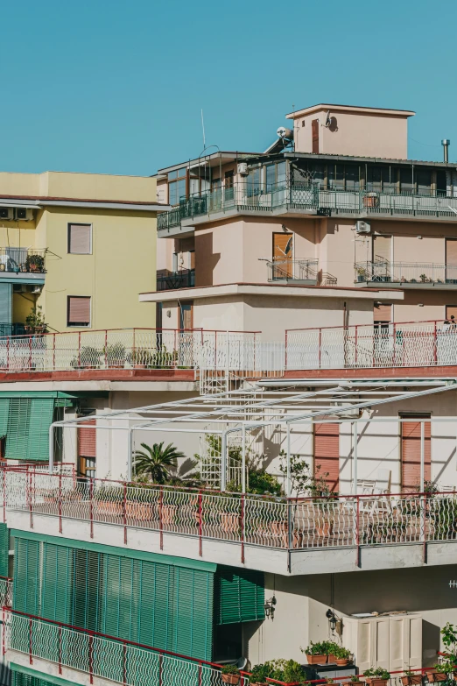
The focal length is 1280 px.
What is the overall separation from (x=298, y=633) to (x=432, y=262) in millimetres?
27005

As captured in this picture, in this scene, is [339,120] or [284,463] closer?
[284,463]

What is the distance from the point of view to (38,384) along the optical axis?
34.8 metres

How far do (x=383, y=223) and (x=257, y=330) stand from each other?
15.1 metres

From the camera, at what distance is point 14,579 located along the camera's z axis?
101ft

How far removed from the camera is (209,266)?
49250 millimetres

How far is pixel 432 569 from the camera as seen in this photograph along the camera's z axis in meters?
25.8

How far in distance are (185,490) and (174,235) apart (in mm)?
26646

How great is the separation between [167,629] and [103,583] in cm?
241

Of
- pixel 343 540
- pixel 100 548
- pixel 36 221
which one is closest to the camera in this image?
pixel 343 540

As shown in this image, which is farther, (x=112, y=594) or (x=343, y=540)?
(x=112, y=594)

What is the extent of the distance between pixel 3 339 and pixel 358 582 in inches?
667

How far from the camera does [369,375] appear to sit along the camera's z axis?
2880cm

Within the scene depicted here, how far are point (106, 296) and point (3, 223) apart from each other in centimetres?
427

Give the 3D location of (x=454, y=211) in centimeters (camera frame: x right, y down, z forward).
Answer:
(813, -472, 4597)

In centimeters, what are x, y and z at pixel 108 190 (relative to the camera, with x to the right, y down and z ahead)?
(-410, -518, 4353)

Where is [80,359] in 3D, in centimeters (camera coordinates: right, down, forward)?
(-399, 45, 3438)

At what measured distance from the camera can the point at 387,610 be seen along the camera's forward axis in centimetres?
2561

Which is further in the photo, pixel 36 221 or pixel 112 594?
pixel 36 221

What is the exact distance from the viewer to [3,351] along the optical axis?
37.0 meters

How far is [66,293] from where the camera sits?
42.8 metres

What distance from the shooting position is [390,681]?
23.8 meters

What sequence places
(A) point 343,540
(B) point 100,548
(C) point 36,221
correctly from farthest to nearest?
1. (C) point 36,221
2. (B) point 100,548
3. (A) point 343,540
